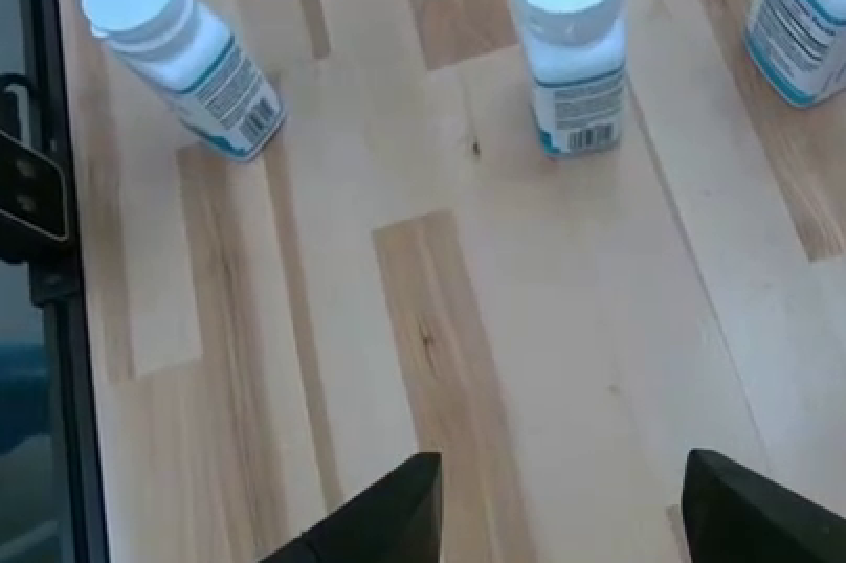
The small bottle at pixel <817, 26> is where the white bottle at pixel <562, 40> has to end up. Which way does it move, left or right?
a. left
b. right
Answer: b
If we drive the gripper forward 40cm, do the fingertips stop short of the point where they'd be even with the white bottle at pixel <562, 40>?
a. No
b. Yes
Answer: a
